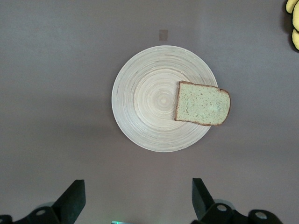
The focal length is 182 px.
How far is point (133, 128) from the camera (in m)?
0.54
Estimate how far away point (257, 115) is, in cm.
54.3
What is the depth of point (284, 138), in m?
0.56
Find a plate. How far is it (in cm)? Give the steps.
Location: (149, 98)
Opposite edges: (154, 150), (171, 45)
Apparent size = √((171 − 154)² + (150 − 45)²) = 106 px
Physical size ≈ 30.4 cm
Depth = focal length × physical size ÷ apparent size = 182 × 30.4 ÷ 106 = 52.2 cm
